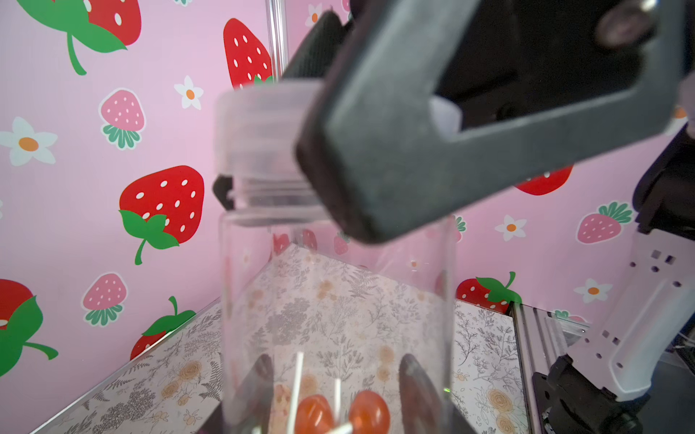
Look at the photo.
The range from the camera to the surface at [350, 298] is 74 mm.
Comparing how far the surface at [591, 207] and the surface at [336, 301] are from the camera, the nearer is the surface at [336, 301].
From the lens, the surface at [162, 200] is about 528 mm away.
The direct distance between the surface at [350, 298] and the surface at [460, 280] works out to 700 mm.
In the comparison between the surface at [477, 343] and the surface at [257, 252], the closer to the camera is the surface at [257, 252].
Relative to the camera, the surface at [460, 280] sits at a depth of 675 mm.
